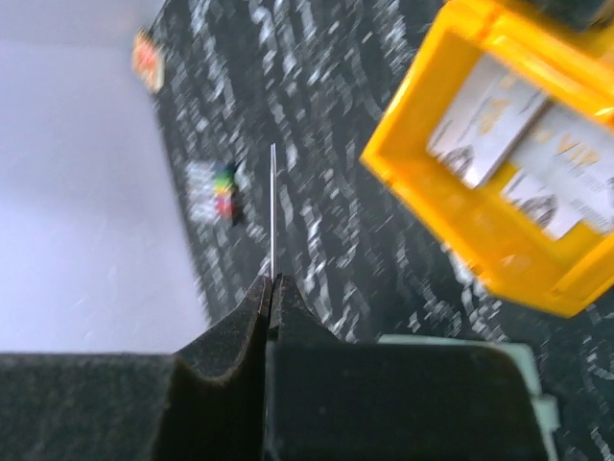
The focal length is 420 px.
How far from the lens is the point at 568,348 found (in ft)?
1.024

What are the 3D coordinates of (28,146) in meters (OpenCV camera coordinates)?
(-0.496, -0.149, 0.722)

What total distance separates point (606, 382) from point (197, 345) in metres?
0.330

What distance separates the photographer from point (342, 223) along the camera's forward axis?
47.2 cm

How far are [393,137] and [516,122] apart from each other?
0.273 feet

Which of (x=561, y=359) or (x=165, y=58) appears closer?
(x=561, y=359)

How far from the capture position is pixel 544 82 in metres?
0.225

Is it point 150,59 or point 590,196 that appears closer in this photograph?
point 590,196

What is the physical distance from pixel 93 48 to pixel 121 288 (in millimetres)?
486

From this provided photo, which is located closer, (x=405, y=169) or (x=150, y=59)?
(x=405, y=169)

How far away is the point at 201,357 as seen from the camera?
7.6 centimetres

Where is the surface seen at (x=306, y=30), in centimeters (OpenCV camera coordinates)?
(-0.1, -22.2, 46.3)

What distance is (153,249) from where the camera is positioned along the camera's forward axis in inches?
32.36

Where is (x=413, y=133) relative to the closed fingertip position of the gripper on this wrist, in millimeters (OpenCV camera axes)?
(94, -94, 175)

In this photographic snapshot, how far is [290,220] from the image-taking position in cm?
54.4

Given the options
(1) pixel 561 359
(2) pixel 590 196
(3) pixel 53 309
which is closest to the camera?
(2) pixel 590 196

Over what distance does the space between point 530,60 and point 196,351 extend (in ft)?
0.772

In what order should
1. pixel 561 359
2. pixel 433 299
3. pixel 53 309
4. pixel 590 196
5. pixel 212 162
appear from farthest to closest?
pixel 53 309, pixel 212 162, pixel 433 299, pixel 561 359, pixel 590 196

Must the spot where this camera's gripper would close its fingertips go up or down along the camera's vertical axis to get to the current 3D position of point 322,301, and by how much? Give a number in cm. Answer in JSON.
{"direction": "down", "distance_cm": 6.9}

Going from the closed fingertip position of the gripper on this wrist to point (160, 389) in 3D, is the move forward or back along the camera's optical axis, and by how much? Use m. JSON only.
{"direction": "back", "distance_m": 0.117}

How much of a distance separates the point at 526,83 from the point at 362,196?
0.638 ft

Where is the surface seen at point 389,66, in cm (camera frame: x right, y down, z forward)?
(7.6, -15.2, 38.9)

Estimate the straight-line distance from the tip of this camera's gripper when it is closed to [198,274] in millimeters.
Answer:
679

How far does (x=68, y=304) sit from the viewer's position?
2.341 feet

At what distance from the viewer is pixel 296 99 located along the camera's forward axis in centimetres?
49.3

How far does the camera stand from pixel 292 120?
1.667ft

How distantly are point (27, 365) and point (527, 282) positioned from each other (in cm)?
29.0
